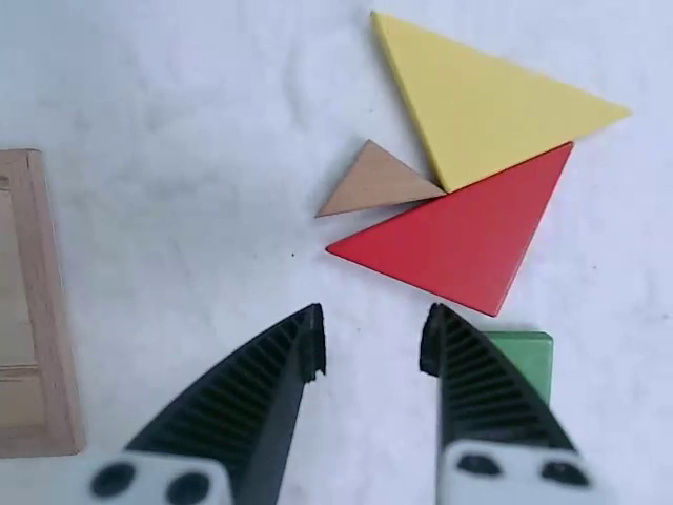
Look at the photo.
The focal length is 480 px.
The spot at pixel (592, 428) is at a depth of 18.5 cm.
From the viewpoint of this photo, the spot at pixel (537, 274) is 17.8 cm away.
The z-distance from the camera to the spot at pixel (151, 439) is 8.4 cm.
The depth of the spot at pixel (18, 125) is 18.0 cm.
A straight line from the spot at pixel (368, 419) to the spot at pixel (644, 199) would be 13.1 cm long.
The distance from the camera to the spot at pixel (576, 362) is 18.2 cm.
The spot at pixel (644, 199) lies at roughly 17.2 cm from the camera.
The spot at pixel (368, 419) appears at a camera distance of 18.9 cm.
